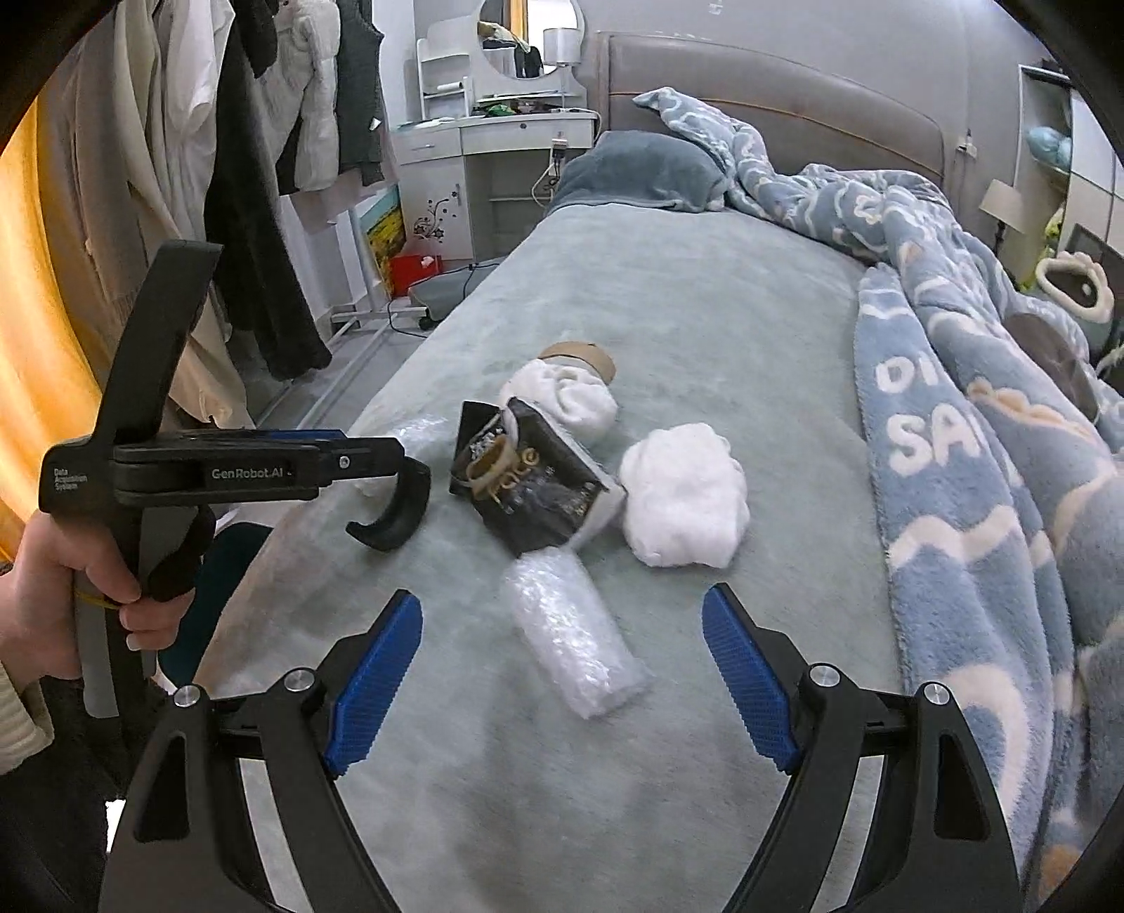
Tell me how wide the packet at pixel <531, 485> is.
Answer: Approx. 5.5 cm.
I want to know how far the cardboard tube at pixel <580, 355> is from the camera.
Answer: Approx. 25.3 cm.
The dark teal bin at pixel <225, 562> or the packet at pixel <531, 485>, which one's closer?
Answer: The packet.
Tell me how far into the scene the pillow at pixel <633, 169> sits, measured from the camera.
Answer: Approx. 79.4 cm.
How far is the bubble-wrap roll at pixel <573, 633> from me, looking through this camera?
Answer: Approx. 14.1 cm.
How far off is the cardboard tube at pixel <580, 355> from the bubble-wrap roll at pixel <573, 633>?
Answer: Approx. 16.8 cm.
